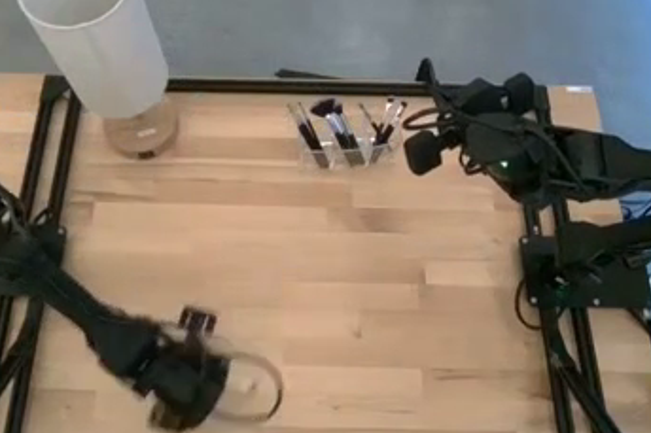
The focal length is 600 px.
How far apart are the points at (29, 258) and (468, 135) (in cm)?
53.3
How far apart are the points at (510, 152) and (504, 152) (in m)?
0.006
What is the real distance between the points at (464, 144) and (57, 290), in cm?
52.3
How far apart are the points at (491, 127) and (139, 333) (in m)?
0.481
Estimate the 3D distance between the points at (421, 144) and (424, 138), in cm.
0.9
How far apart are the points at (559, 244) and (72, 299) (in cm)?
71.5
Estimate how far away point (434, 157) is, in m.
0.780
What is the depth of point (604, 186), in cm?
66.5
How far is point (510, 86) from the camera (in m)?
0.767
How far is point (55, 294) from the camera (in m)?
0.686
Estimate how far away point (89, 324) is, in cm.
71.4
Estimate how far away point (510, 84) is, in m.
0.768
